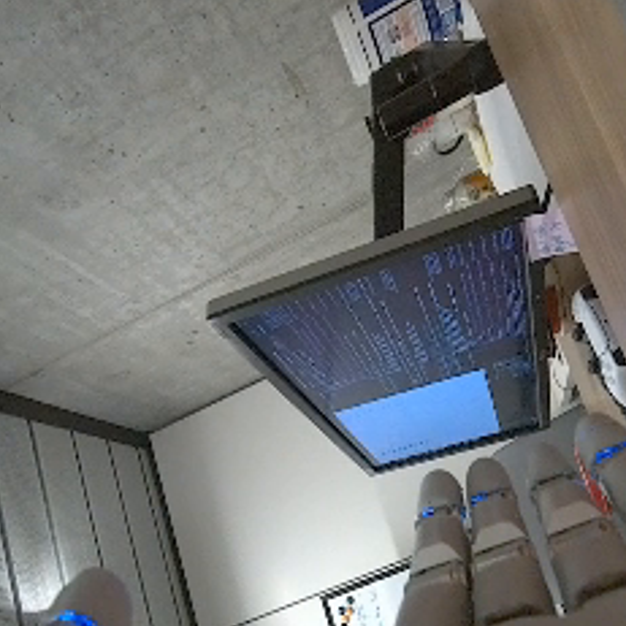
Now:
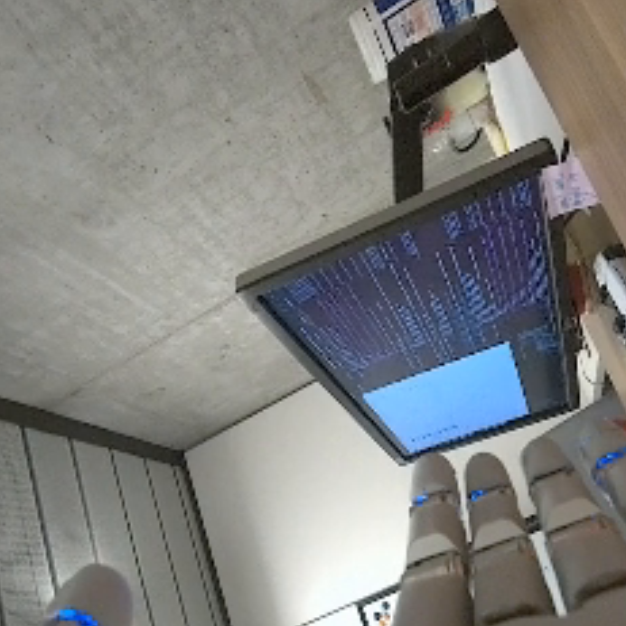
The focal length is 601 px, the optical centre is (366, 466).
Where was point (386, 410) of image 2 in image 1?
[357, 427]
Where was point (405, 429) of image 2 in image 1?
[375, 444]
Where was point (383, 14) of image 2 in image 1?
[368, 17]
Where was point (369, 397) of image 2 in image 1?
[342, 415]
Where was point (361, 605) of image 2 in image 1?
[325, 598]
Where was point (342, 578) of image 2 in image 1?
[308, 568]
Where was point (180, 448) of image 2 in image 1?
[144, 430]
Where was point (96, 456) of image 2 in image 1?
[55, 438]
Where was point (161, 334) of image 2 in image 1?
[127, 318]
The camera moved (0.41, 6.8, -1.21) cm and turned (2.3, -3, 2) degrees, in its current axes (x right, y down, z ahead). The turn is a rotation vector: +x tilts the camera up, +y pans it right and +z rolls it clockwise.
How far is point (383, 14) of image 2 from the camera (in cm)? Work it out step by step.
Match in image 1: (368, 17)
Lens distortion: small, but non-square pixels can throw off triangulation
Depth by eye ~ 98.4 cm
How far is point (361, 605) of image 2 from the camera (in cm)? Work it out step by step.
Match in image 1: (325, 598)
Lens distortion: small, but non-square pixels can throw off triangulation
Depth by eye ~ 211.9 cm
